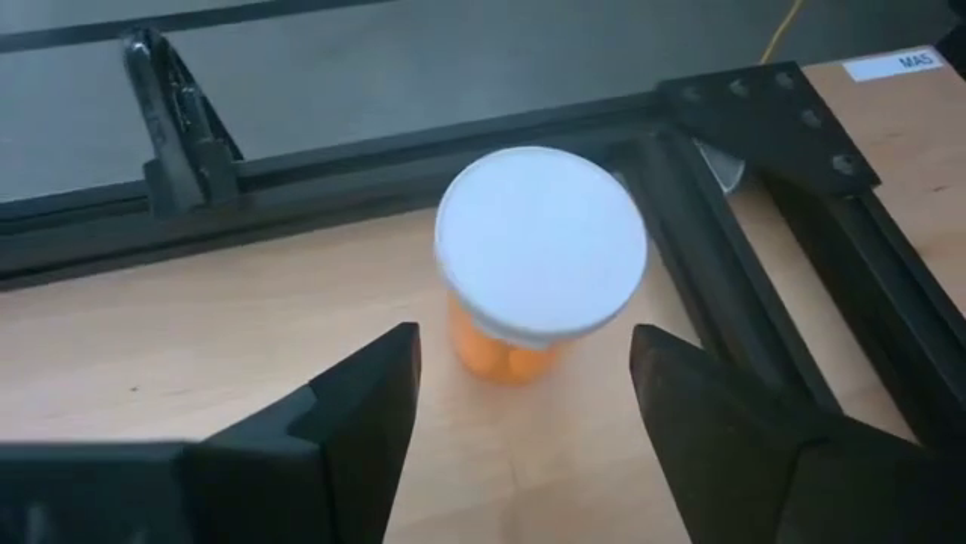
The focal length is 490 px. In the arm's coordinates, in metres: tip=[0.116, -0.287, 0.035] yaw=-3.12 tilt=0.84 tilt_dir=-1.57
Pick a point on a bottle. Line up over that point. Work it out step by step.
Bottle: at (541, 241)
Where the gripper would land: (528, 354)
Error right in the image ≈ 0.002 m
Error up in the image ≈ 0.020 m
Image right, in the arm's axes = (cos(yaw), sin(yaw)) = (cos(-3.12), sin(-3.12)) = (-1.000, -0.022)
Image up, in the arm's axes = (-sin(yaw), cos(yaw)) = (0.022, -1.000)
Move = error right × image right + error up × image up = 0.002 × (-1.000, -0.022) + 0.020 × (0.022, -1.000) = (-0.002, -0.020) m
Target = tip + move = (0.116, -0.287) + (-0.002, -0.020) = (0.114, -0.307) m
Distance to move = √((-0.002)² + (-0.020)²) = 0.02010 m
Lined up before moving (within 0.02 m)? 0.02010 ≥ 0.02, so no
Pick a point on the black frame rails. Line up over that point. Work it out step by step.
Black frame rails: at (725, 287)
Where the gripper would land: (528, 354)
Error right in the image ≈ 0.068 m
Error up in the image ≈ 0.033 m
Image right, in the arm's axes = (cos(yaw), sin(yaw)) = (cos(-3.12), sin(-3.12)) = (-1.000, -0.022)
Image up, in the arm's axes = (-sin(yaw), cos(yaw)) = (0.022, -1.000)
Move = error right × image right + error up × image up = 0.068 × (-1.000, -0.022) + 0.033 × (0.022, -1.000) = (-0.067, -0.034) m
Target = tip + move = (0.116, -0.287) + (-0.067, -0.034) = (0.049, -0.321) m
Distance to move = √((-0.067)² + (-0.034)²) = 0.075 m
Lined up before moving (within 0.02 m)? 0.075 ≥ 0.02, so no
